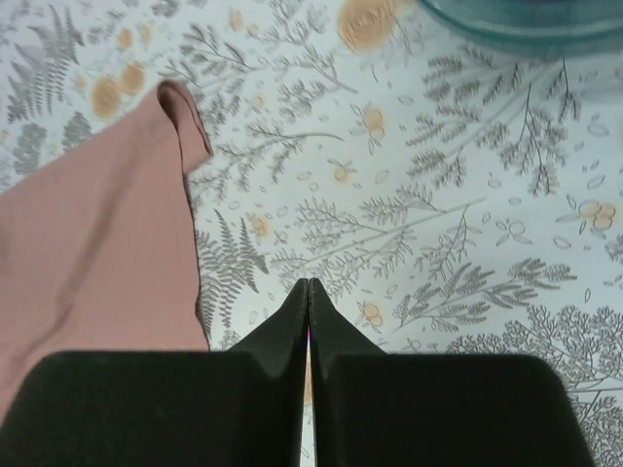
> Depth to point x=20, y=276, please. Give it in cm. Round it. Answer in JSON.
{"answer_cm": 42}
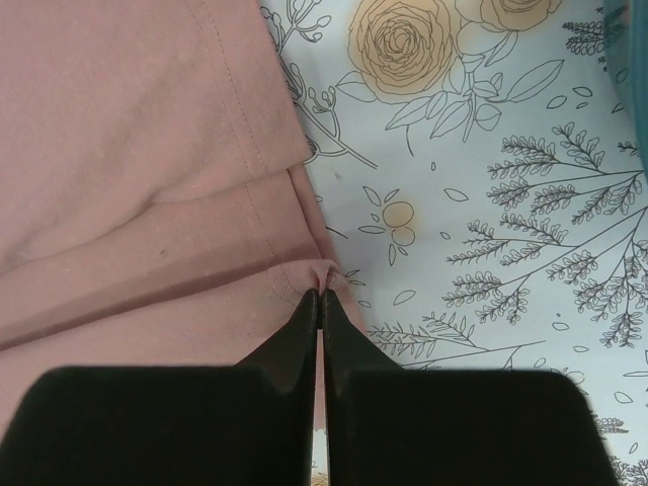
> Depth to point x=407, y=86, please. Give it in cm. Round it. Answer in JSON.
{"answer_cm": 15}
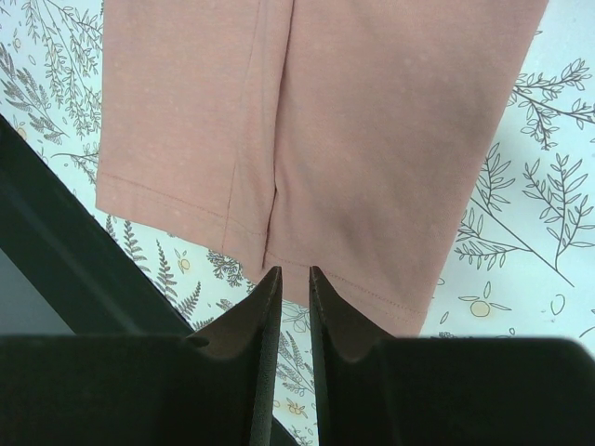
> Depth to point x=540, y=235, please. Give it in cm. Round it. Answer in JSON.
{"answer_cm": 17}
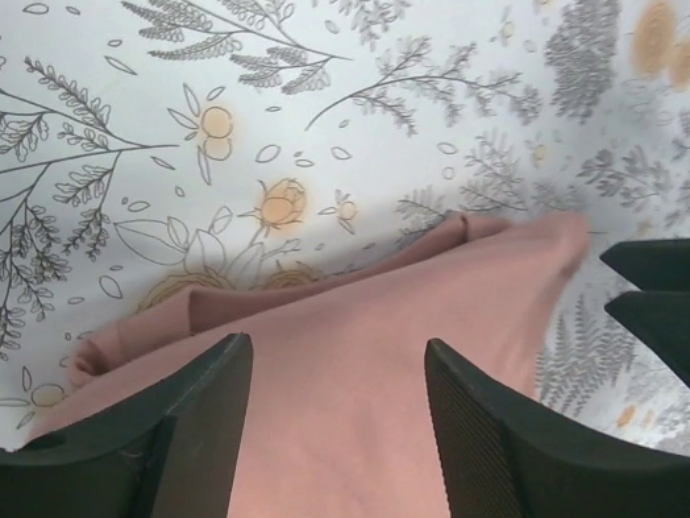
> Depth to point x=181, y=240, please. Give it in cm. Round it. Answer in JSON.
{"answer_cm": 18}
